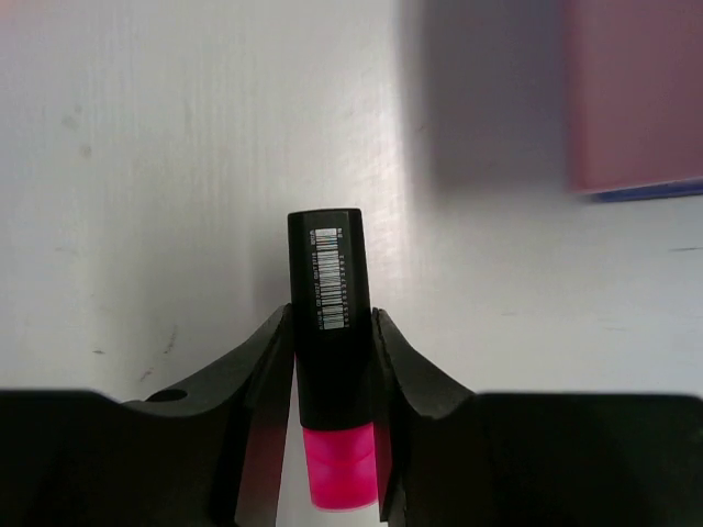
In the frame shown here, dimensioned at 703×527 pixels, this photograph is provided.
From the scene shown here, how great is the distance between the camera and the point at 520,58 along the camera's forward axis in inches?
9.23

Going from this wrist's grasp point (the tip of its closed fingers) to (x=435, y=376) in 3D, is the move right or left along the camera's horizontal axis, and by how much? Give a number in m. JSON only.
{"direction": "right", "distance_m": 0.023}

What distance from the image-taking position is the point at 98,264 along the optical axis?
0.217 metres

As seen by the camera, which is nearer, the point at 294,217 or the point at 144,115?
the point at 294,217

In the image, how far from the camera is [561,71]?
0.780 feet

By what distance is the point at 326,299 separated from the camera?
0.458 feet

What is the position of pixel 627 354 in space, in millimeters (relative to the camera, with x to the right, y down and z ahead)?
(166, 51, 257)

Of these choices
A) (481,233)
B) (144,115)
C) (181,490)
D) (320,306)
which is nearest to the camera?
(181,490)

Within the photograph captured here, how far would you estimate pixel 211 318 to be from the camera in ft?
0.741

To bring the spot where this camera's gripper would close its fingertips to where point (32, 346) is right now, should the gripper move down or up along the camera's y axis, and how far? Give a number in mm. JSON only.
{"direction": "down", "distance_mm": 22}

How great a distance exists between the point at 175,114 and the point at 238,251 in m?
0.076

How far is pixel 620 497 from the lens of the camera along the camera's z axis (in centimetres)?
2.9

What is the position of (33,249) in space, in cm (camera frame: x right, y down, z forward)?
(-15.9, -1.0, 21.3)

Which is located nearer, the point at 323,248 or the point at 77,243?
the point at 323,248

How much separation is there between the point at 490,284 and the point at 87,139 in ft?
0.736

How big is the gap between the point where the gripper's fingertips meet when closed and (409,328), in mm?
99

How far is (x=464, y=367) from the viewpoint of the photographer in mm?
245

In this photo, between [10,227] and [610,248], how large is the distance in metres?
0.323

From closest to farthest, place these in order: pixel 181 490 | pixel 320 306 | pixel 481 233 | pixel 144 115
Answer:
pixel 181 490, pixel 320 306, pixel 144 115, pixel 481 233

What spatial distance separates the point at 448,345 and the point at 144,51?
221 mm

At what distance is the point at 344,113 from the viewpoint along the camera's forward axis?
0.226 metres

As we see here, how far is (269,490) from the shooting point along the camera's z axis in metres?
0.093

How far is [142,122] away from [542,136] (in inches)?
8.40

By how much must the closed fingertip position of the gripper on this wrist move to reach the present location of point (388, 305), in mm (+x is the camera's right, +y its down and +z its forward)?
(26, 3, 87)

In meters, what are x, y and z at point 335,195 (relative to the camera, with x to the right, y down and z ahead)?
(-0.009, -0.039, 0.229)

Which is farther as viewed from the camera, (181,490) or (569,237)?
(569,237)

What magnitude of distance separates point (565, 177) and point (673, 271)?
9.1 cm
